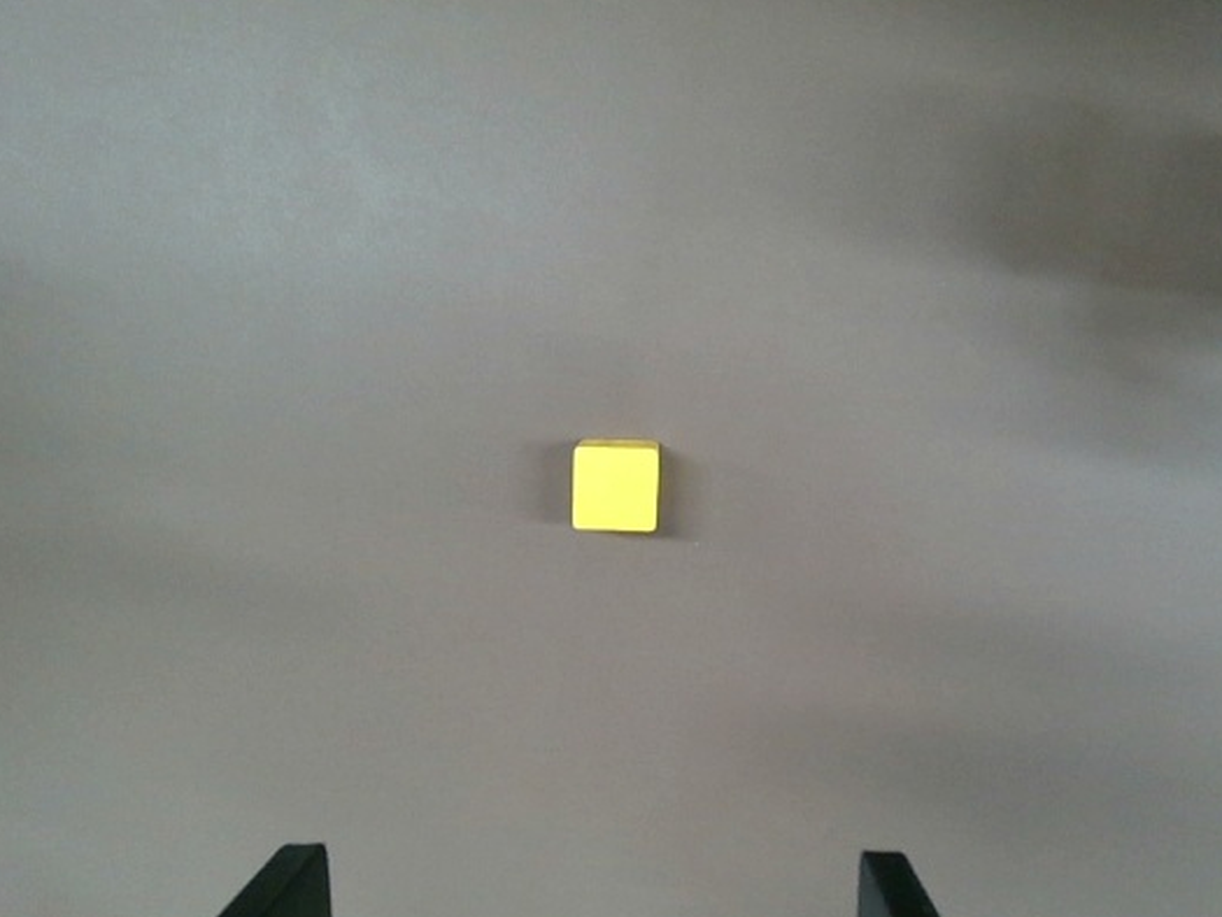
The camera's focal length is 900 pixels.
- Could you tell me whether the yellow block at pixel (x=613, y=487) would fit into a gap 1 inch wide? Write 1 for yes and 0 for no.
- 0
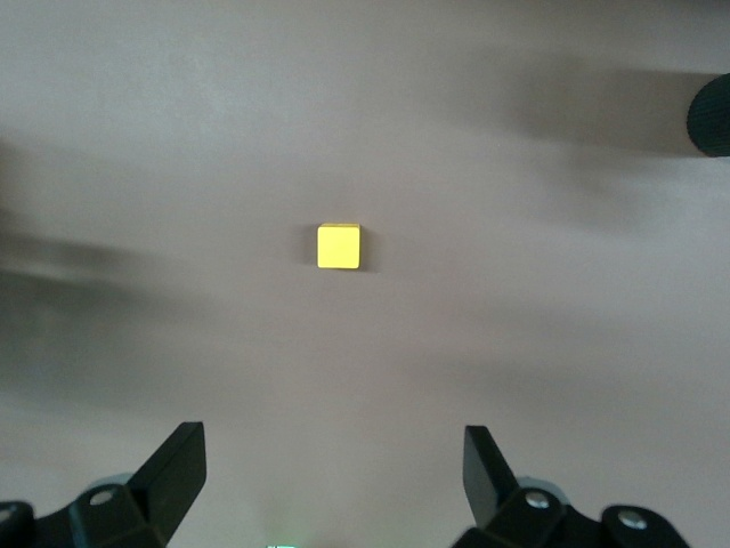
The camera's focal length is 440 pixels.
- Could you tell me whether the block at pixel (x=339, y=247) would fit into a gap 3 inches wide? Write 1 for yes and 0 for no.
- 1
